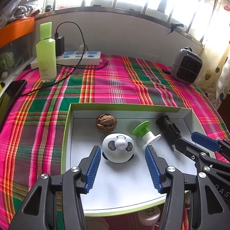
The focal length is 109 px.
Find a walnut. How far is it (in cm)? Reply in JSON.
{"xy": [106, 123], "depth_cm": 15.1}
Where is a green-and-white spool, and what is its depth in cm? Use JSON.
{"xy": [144, 133], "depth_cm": 15.4}
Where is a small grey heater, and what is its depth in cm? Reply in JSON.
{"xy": [186, 65], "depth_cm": 30.9}
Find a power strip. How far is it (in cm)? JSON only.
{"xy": [78, 57], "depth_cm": 27.4}
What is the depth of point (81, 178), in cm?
7.0
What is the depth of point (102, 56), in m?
0.358
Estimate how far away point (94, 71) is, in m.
0.280
